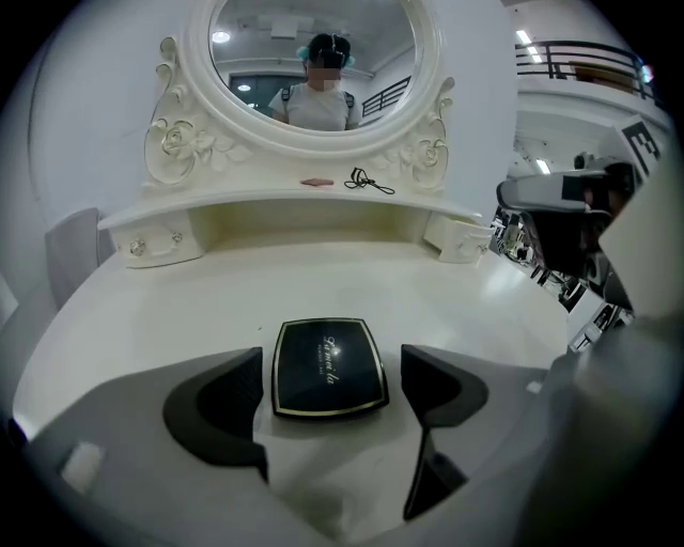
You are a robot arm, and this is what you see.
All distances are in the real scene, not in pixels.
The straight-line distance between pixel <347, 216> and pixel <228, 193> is 0.23 meters.
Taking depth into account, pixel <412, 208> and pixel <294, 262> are 0.26 meters apart.
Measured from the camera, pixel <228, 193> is 0.16 meters away.
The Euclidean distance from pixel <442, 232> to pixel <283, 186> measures 0.27 meters.
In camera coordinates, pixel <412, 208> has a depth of 0.30 meters.
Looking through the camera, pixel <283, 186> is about 0.21 meters away.
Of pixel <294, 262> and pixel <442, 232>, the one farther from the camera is pixel <442, 232>.
